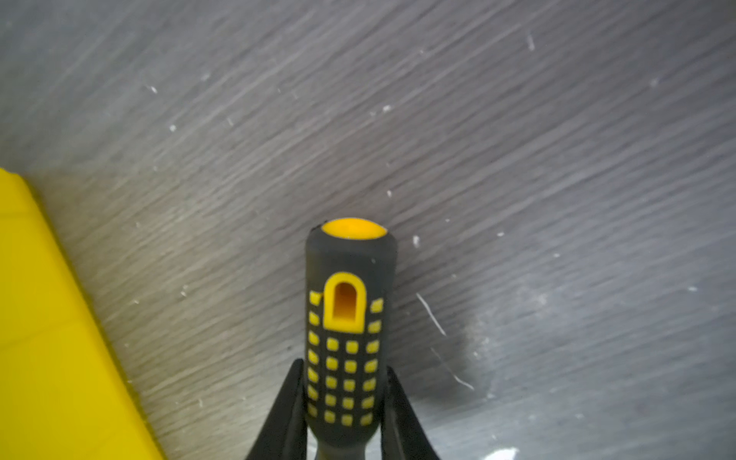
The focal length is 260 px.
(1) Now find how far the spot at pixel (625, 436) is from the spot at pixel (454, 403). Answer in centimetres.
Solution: 5.3cm
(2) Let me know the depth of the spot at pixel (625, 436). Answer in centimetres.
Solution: 8.2cm
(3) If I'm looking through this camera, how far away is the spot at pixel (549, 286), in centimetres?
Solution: 7.9cm
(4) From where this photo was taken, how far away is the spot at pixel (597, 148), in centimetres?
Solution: 7.2cm
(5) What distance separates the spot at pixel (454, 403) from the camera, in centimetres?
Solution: 9.0cm
